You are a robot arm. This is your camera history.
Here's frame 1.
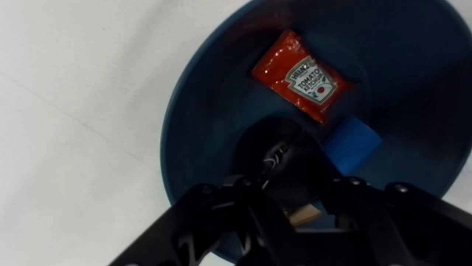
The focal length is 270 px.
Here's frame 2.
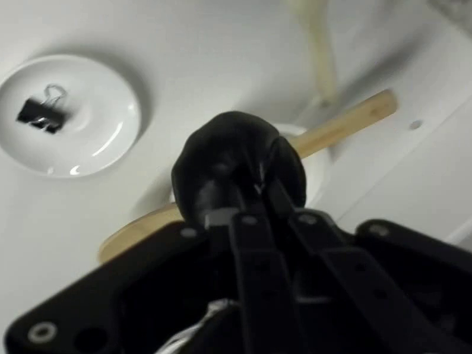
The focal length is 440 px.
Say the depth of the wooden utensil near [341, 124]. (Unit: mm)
around 395 millimetres

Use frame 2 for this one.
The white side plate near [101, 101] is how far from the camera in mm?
around 375 millimetres

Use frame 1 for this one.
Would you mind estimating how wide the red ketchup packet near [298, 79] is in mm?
around 31 millimetres

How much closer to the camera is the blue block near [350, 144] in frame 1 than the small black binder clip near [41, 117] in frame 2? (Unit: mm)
174 millimetres

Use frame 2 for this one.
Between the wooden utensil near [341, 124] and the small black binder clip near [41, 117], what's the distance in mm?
around 264 millimetres

